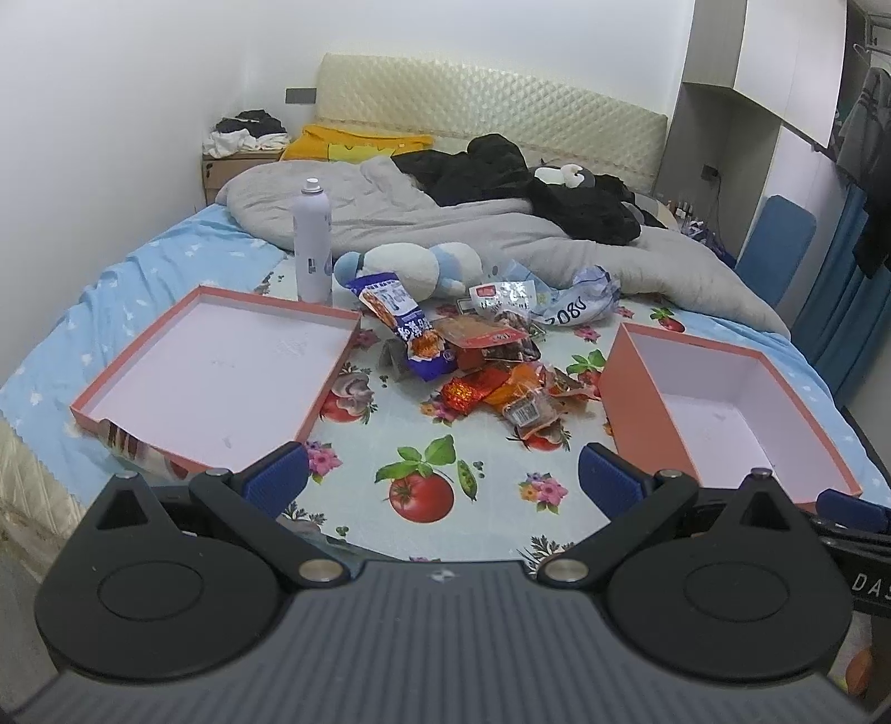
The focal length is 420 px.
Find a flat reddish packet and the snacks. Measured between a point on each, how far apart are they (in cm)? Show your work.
Flat reddish packet: at (482, 334), depth ~ 59.1 cm
Snacks: at (488, 374), depth ~ 58.9 cm
Offset across the image ~ 5.6 cm
Depth offset = 59.1 - 58.9 = 0.2 cm
Distance = sqrt(offset across the image**2 + depth offset**2) = sqrt(5.6**2 + 0.2**2) = 5.6 cm
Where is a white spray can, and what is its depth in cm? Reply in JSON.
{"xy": [312, 245], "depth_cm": 59.0}
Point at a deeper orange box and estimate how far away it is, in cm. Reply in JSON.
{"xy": [635, 401], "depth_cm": 48.8}
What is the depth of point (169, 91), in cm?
117.3
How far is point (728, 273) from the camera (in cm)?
101.7
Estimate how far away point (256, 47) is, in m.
1.63
